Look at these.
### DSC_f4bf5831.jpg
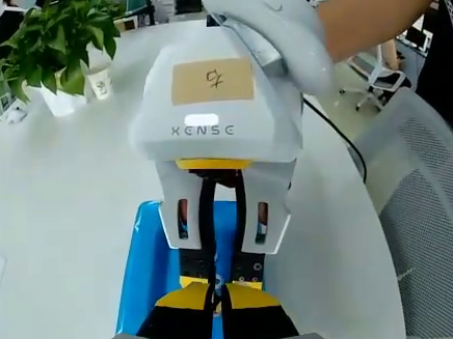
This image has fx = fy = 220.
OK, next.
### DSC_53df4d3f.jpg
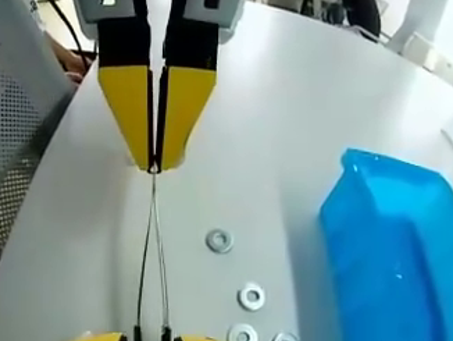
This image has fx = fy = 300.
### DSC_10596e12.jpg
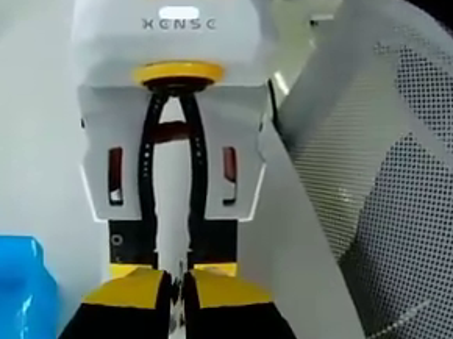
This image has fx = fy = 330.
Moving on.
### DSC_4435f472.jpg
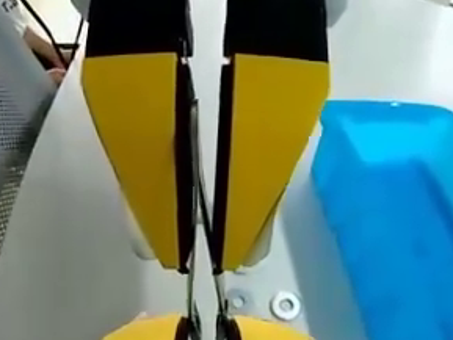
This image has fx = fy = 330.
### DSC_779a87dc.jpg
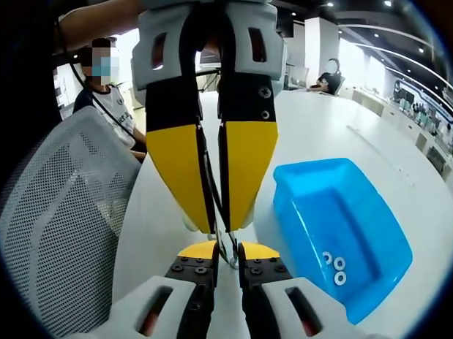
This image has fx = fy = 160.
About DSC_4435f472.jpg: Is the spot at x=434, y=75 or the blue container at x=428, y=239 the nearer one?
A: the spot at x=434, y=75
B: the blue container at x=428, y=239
B
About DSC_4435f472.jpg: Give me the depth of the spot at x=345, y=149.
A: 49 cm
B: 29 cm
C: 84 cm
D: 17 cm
D
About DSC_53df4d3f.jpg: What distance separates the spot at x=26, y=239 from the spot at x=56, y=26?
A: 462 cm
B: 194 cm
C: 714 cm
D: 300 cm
D
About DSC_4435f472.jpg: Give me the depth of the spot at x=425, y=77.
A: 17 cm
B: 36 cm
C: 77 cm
B
